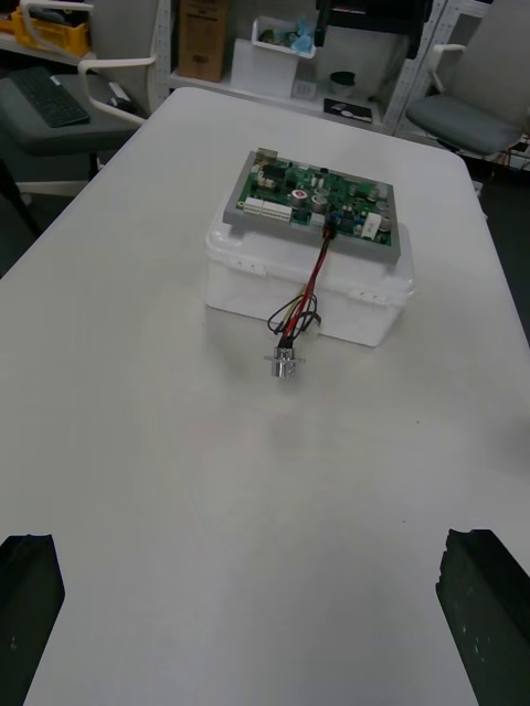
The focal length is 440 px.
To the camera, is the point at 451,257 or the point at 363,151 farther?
the point at 363,151

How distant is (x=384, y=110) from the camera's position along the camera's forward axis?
2.868 meters

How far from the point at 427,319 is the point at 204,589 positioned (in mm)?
476

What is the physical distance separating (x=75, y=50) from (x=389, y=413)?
2.554 meters

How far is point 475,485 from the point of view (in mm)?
461

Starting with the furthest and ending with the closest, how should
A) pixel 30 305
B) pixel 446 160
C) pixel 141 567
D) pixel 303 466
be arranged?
pixel 446 160 > pixel 30 305 > pixel 303 466 > pixel 141 567

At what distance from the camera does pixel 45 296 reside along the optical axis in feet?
1.740

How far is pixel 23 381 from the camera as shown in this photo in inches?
17.60

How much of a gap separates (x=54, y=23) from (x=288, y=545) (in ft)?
8.836

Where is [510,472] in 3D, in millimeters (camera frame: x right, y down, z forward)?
(279, 136, 481)

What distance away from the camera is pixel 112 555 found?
13.92 inches

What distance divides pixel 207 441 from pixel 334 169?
71.2 cm

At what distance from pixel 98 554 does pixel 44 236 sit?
448mm

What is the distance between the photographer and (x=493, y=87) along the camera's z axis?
82.74 inches

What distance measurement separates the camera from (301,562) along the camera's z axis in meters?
0.377

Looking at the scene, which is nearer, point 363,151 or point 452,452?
point 452,452

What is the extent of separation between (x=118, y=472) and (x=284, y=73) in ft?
9.467

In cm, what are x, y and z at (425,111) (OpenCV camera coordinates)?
(80.6, -117.9, 210.6)

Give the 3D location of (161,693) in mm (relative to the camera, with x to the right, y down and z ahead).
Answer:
(-70, 241, 301)

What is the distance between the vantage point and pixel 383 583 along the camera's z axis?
377mm

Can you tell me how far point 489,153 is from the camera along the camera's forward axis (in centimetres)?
207.3

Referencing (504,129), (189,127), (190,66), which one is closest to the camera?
(189,127)

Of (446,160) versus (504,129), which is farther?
(504,129)
